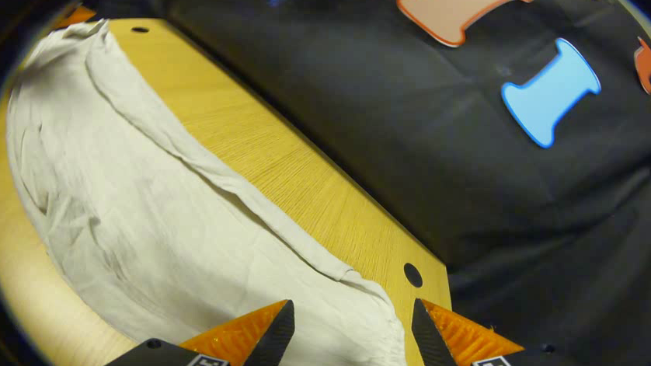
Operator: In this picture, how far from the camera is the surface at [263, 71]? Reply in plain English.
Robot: The z-distance from the camera to the surface at [263, 71] is 0.464 metres.
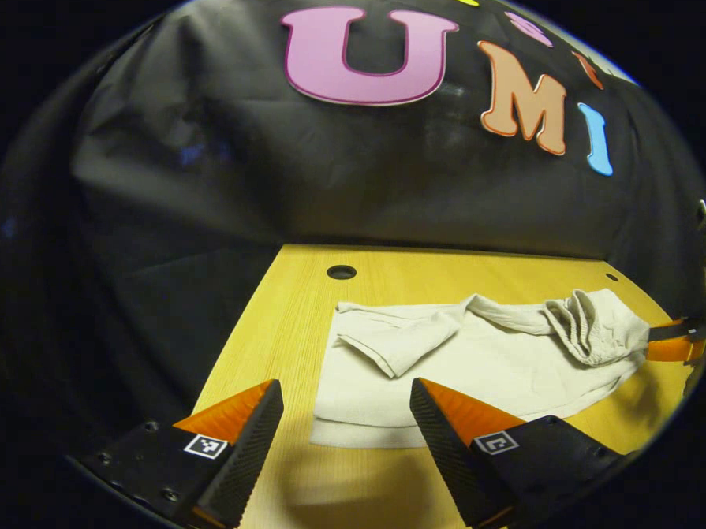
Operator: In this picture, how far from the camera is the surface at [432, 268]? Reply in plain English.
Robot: The z-distance from the camera to the surface at [432, 268] is 0.479 metres.
